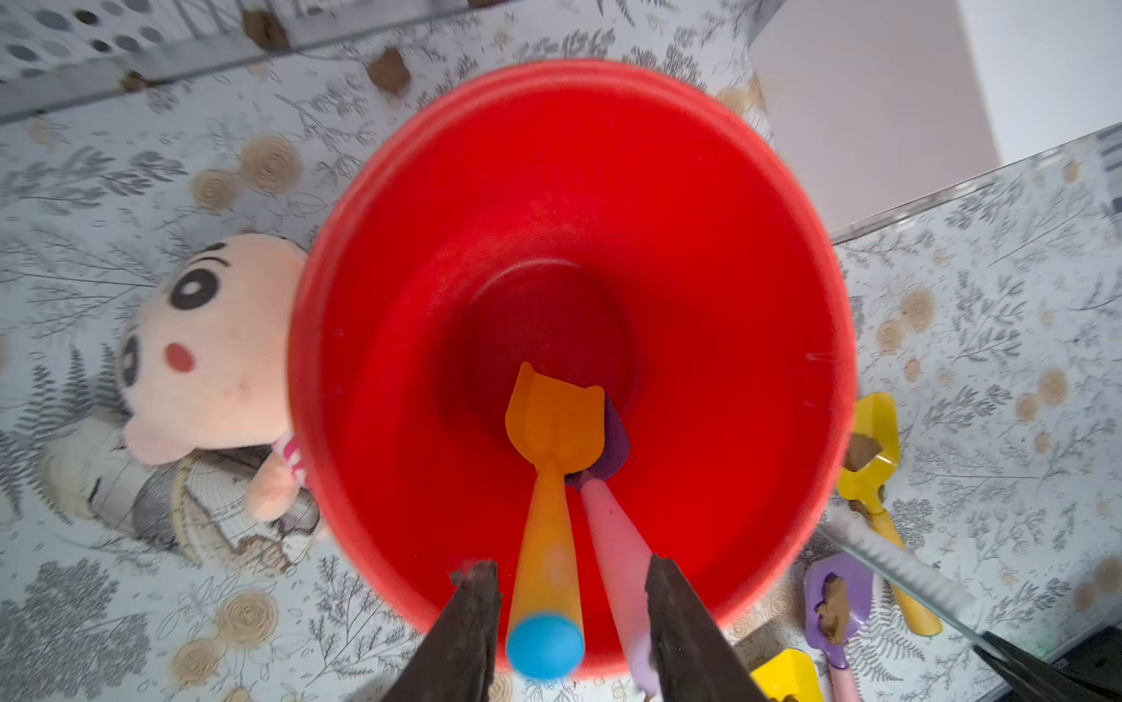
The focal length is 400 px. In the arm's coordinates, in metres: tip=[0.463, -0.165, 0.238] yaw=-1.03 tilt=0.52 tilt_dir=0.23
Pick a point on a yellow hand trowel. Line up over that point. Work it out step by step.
Yellow hand trowel: at (874, 417)
Spot straight below the gripper: (519, 429)
Gap right in the image ≈ 0.321 m
Gap up in the image ≈ 0.002 m
Image right, in the arm's axes = (cos(yaw), sin(yaw)) = (cos(-1.03), sin(-1.03)) = (0.515, -0.857)
Image up, in the arm's axes = (-sin(yaw), cos(yaw)) = (0.857, 0.515)
Move = gap right · image right + gap up · image up = 0.321 · (0.515, -0.857) + 0.002 · (0.857, 0.515) = (0.167, -0.274) m
Target = tip + move = (0.463, -0.165) + (0.167, -0.274) = (0.630, -0.439) m
Length of the move = √(0.167² + (-0.274)²) = 0.321 m
Lined up already (within 0.02 m)? 0.321 ≥ 0.02, so no
